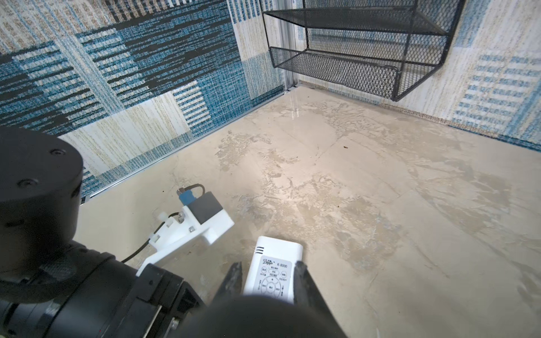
quick q: point (415, 238) farther from cam than point (238, 79)? -> No
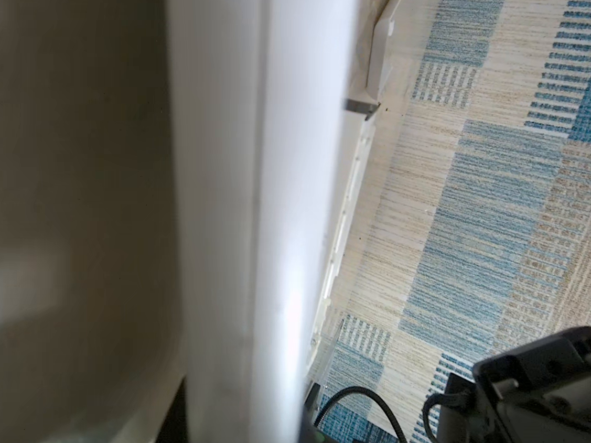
quick q: point (65, 307) farther from cam than point (94, 441)? -> No
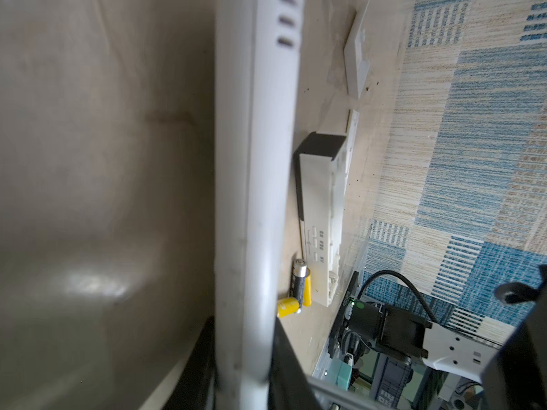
quick q: point (346, 74) farther from cam than point (218, 307)? -> Yes
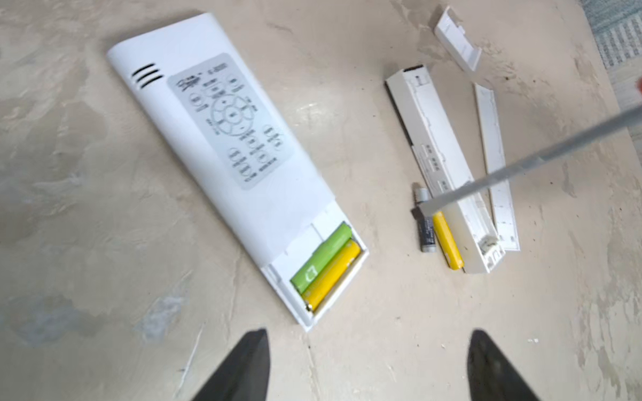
quick q: point (256, 152) farther from cam than point (376, 46)? -> No
